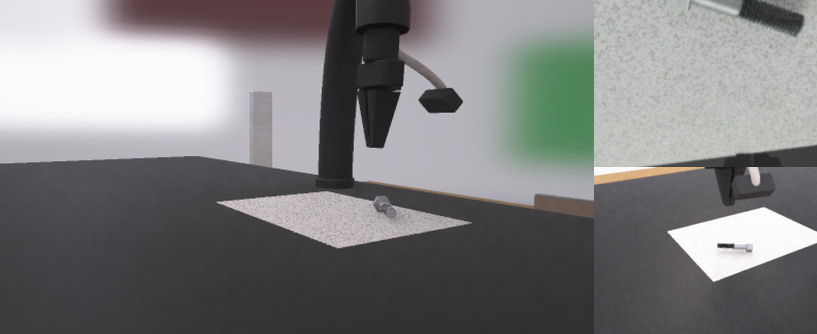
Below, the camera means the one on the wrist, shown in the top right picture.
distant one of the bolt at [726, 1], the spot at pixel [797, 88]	spot at pixel [797, 88]
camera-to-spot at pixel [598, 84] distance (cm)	25
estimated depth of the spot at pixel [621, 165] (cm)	34
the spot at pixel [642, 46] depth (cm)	22
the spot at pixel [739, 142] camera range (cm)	28
